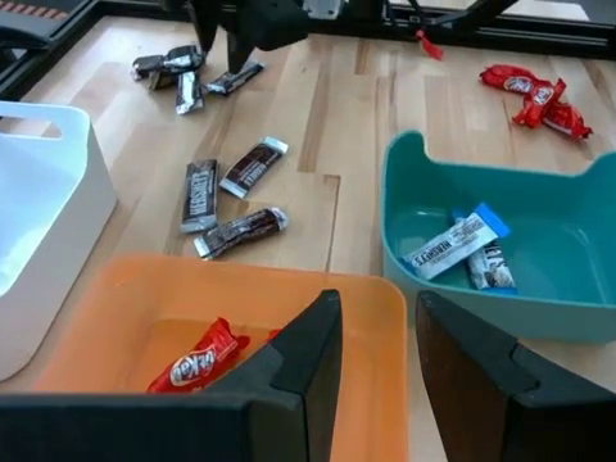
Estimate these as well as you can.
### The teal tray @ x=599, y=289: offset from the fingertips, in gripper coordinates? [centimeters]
19 centimeters to the right, 10 centimeters down, 20 centimeters forward

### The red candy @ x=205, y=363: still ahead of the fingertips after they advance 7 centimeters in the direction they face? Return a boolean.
True

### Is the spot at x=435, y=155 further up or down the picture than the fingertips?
Up

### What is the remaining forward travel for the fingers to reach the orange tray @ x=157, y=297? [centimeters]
15 centimeters

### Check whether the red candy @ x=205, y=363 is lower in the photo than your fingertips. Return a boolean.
True

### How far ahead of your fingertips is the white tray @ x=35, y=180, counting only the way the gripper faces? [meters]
0.26 meters

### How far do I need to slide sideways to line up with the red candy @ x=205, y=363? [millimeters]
95 millimeters to the left

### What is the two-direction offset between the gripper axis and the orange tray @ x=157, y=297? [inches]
5 inches to the left, 3 inches down

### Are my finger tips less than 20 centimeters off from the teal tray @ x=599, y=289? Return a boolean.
False

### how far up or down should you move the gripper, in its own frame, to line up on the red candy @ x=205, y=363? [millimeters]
106 millimeters down

